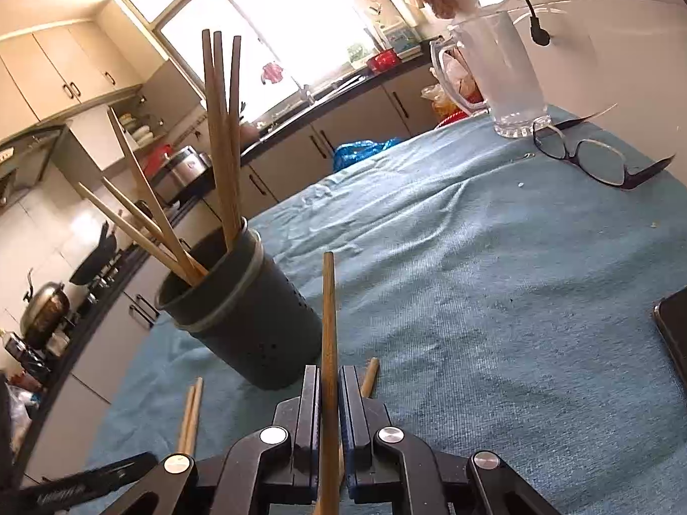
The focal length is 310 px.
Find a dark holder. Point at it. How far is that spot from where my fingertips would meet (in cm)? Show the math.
Where the fingertips would meet: pixel (326, 379), depth ~ 12.9 cm
Dark holder: pixel (247, 312), depth ~ 17.8 cm
Ahead = object depth - fingertip depth = 17.8 - 12.9 = 4.9 cm
Right of the fingertips ~ -4.6 cm
Down from the fingertips ~ -2.5 cm
Straight-line distance = sqrt(ahead**2 + right**2 + down**2) = sqrt(4.9**2 + (-4.6)**2 + (-2.5)**2) = 7.2 cm
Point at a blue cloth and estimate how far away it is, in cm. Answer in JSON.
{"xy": [501, 303], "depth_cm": 16.0}
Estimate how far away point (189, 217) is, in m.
1.437
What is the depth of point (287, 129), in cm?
126.3
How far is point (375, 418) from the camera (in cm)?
8.9
